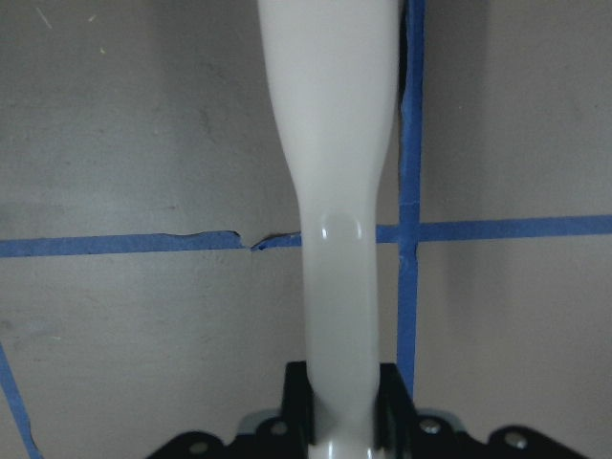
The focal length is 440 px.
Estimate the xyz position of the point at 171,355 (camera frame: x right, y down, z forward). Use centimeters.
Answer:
(-7.8, 7.1, 25.4)

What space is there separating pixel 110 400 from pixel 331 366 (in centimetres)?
19.7

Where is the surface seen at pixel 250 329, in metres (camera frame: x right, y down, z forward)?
(-0.032, 0.054, 0.245)

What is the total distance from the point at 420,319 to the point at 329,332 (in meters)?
0.119

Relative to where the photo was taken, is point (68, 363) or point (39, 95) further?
point (68, 363)

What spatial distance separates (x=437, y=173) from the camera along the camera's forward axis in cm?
20.6

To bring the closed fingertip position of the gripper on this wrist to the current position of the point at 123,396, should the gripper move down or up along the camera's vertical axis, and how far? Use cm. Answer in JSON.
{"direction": "down", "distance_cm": 4.2}

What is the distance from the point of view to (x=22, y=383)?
0.879 feet

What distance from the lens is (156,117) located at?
0.667ft

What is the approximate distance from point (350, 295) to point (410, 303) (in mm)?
113

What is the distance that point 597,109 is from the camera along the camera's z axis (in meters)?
0.192

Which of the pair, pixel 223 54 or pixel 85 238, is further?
pixel 85 238

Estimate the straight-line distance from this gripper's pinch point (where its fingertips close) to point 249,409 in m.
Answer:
0.126

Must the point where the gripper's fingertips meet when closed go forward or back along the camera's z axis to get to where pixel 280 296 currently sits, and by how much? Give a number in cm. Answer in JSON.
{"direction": "forward", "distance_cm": 7.5}

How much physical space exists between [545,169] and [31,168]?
9.62 inches

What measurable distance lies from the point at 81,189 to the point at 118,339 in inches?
3.50

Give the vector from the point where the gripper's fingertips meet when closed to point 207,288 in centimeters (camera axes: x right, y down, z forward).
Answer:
(-6.6, -2.7, 7.6)

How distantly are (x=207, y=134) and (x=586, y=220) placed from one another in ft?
0.603

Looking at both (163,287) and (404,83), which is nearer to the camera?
(404,83)

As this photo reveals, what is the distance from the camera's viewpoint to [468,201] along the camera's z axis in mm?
211

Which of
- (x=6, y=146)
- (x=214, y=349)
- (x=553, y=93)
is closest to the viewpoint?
(x=553, y=93)

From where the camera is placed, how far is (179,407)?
0.882ft

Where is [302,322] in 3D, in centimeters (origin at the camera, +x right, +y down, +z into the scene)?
(-0.3, 5.0, 24.1)

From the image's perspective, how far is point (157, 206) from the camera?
0.721 ft

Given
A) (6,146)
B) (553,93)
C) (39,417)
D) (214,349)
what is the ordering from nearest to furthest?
(553,93), (6,146), (214,349), (39,417)

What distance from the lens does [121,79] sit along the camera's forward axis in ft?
0.649

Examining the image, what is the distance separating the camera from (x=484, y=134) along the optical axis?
0.652 ft
